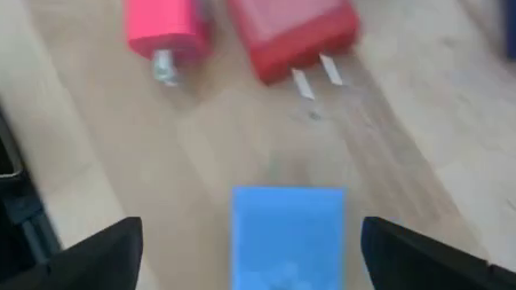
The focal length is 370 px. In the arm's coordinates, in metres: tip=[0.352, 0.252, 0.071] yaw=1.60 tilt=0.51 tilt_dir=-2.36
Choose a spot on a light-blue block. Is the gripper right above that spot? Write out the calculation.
Light-blue block: pixel (286, 218)
Going straight down, the gripper lands at: (277, 216)
Gap right in the image ~ 0.003 m
Gap up in the image ~ -0.001 m
Image right, in the arm's axes = (cos(yaw), sin(yaw)) = (cos(1.60), sin(1.60)) = (-0.029, 1.000)
Image up, in the arm's axes = (-sin(yaw), cos(yaw)) = (-1.000, -0.029)
Move = gap right * image right + gap up * image up = 0.003 * (-0.029, 1.000) + (-0.001) * (-1.000, -0.029) = (0.001, 0.003) m
Goal = tip + move = (0.352, 0.252) + (0.001, 0.003) = (0.353, 0.255) m
Length of the move = sqrt(0.001**2 + 0.003**2) = 0.003 m
Lined up (within 0.02 m)? 0.003 < 0.02, so yes
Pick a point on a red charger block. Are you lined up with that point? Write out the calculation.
Red charger block: pixel (288, 4)
Going straight down, the gripper lands at: (277, 216)
Gap right in the image ~ 0.003 m
Gap up in the image ~ 0.083 m
Image right, in the arm's axes = (cos(yaw), sin(yaw)) = (cos(1.60), sin(1.60)) = (-0.029, 1.000)
Image up, in the arm's axes = (-sin(yaw), cos(yaw)) = (-1.000, -0.029)
Move = gap right * image right + gap up * image up = 0.003 * (-0.029, 1.000) + 0.083 * (-1.000, -0.029) = (-0.083, 0.001) m
Goal = tip + move = (0.352, 0.252) + (-0.083, 0.001) = (0.269, 0.253) m
Length of the move = sqrt((-0.083)**2 + 0.001**2) = 0.083 m
Lined up (within 0.02 m)? 0.083 >= 0.02, so no
